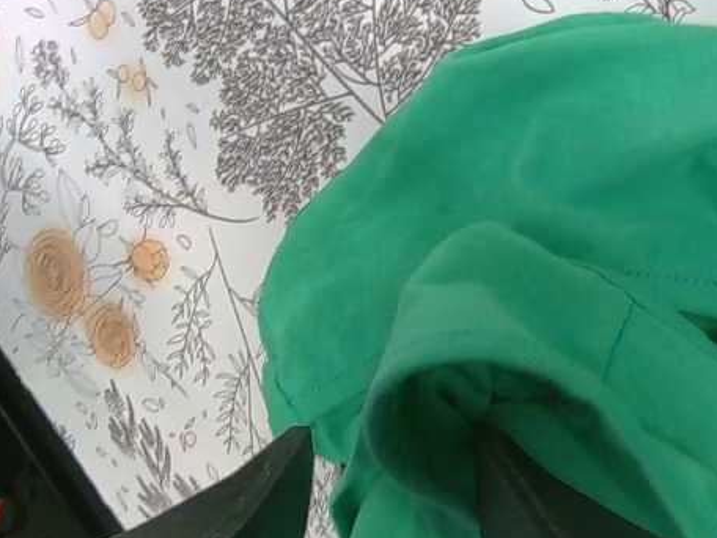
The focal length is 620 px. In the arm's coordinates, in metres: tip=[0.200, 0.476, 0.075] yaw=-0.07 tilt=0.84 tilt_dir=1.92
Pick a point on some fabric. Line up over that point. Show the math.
Fabric: at (615, 243)
Going straight down, the gripper lands at: (392, 440)
Error right in the image ≈ 0.046 m
Error up in the image ≈ 0.048 m
Image right, in the arm's axes = (cos(yaw), sin(yaw)) = (cos(-0.07), sin(-0.07)) = (0.998, -0.070)
Image up, in the arm's axes = (-sin(yaw), cos(yaw)) = (0.070, 0.998)
Move = error right * image right + error up * image up = 0.046 * (0.998, -0.070) + 0.048 * (0.070, 0.998) = (0.049, 0.045) m
Target = tip + move = (0.200, 0.476) + (0.049, 0.045) = (0.249, 0.521) m
Length of the move = sqrt(0.049^2 + 0.045^2) = 0.067 m
Lined up before the move (within 0.02 m)? 0.067 >= 0.02, so no
